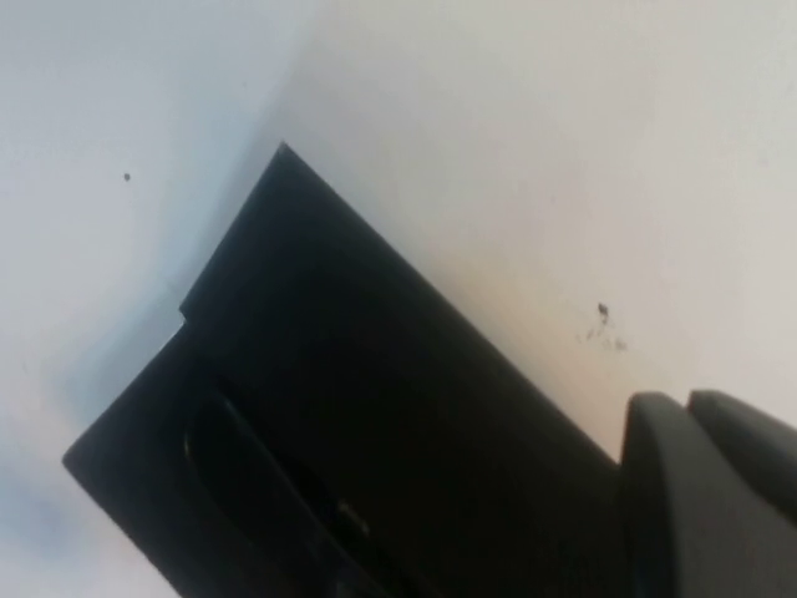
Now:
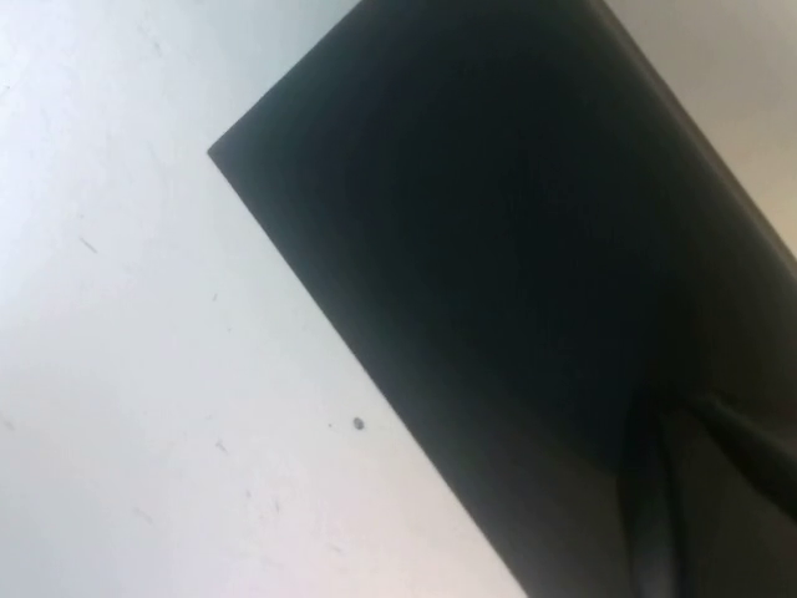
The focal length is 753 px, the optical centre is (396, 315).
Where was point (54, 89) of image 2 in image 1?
out of view
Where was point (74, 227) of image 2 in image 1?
out of view
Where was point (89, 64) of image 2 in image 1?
out of view
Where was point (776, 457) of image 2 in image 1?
on the gripper
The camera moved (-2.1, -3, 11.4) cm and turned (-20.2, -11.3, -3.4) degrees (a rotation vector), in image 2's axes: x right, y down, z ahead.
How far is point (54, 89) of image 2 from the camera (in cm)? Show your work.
Same point in image 1: out of view, so can't triangulate
Estimated depth ≈ 22.6 cm
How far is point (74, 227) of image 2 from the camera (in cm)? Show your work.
Same point in image 1: out of view, so can't triangulate
Estimated depth ≈ 23.3 cm
